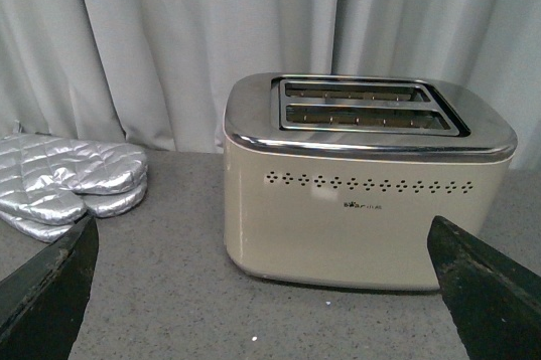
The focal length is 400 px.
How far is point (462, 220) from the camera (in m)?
0.344
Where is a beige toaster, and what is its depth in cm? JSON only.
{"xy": [363, 182], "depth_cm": 32.9}
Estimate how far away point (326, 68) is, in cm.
55.5
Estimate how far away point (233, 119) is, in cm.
36.0
